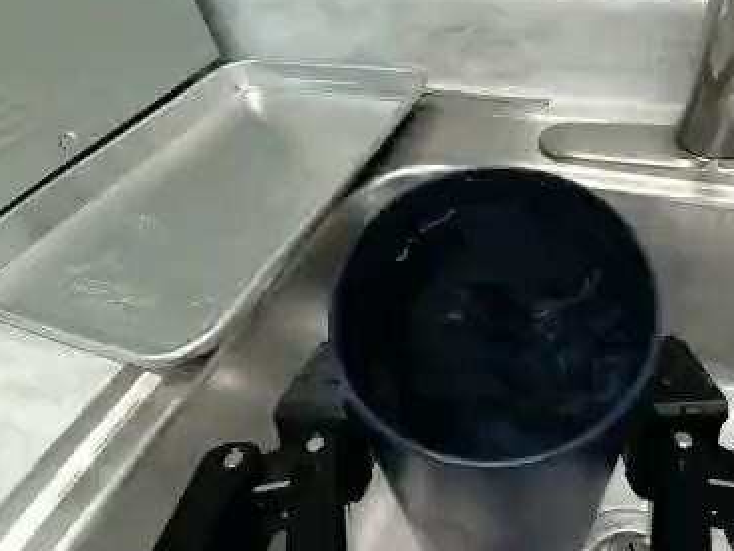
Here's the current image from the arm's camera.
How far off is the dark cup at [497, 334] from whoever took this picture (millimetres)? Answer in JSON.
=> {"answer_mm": 165}
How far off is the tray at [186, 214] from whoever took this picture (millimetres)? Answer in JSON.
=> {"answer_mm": 409}
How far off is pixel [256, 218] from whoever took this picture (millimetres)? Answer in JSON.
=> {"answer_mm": 392}
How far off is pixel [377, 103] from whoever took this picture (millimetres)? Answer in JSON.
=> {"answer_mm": 464}
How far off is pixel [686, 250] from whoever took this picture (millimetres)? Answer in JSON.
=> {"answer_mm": 319}
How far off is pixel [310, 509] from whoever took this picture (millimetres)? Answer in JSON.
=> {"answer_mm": 118}
